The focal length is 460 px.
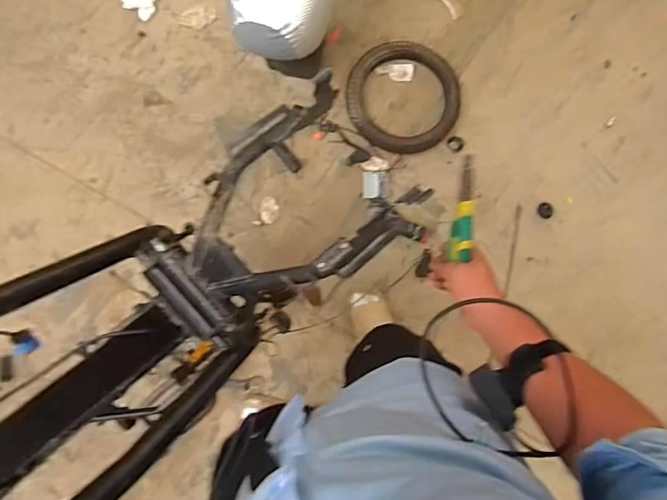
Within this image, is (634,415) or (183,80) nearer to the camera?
(634,415)

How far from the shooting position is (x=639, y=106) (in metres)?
1.43

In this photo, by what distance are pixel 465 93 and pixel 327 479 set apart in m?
1.42

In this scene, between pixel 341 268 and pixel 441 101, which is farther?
pixel 441 101

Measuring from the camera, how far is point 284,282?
0.62m

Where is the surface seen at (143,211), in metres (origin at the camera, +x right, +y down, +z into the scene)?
(-0.575, -0.128, 1.505)

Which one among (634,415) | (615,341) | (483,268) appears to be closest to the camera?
(634,415)

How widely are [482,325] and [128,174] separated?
50.28 inches

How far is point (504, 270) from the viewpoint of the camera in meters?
1.46

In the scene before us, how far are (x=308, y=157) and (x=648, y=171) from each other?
1141 mm

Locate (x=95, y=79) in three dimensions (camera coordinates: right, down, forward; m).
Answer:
(-0.733, -0.542, 1.510)

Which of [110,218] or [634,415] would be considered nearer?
[634,415]

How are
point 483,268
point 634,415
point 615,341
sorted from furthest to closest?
point 615,341 → point 483,268 → point 634,415

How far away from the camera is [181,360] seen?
4.571ft

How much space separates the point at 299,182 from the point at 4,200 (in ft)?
2.80

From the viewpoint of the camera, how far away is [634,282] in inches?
55.66

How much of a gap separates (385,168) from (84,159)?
36.21 inches

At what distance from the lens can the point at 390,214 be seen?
4.725ft

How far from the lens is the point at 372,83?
1.50 m

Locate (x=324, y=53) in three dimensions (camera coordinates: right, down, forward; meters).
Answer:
(-0.023, -0.648, 1.472)

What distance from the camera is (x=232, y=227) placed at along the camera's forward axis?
1448 millimetres

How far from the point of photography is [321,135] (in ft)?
4.84

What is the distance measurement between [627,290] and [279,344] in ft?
3.71
